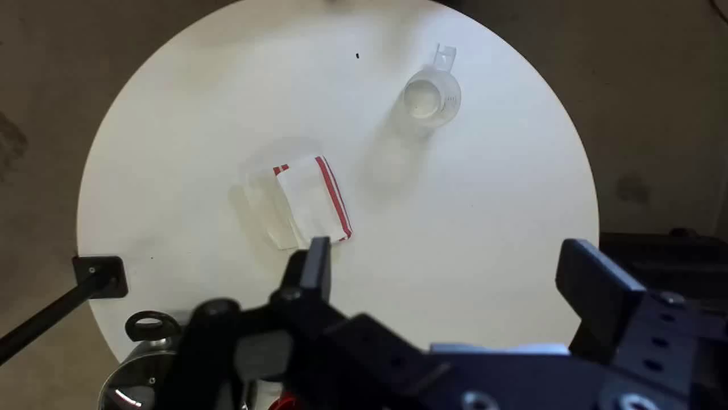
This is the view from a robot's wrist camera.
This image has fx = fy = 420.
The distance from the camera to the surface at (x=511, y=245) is 72.9 cm.
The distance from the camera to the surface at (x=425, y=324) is 76.7 cm.
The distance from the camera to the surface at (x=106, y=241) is 73.0 cm.
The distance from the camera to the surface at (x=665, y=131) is 142.4 cm.
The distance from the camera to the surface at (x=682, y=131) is 142.4 cm.
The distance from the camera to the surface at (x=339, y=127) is 67.9 cm.
